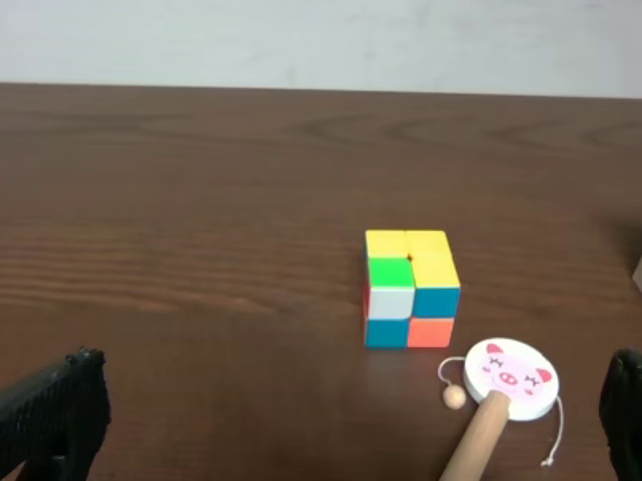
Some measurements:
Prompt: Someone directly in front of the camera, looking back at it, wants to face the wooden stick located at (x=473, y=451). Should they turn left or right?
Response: left

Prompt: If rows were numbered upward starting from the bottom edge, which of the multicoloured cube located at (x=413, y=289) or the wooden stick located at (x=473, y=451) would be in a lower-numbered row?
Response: the wooden stick

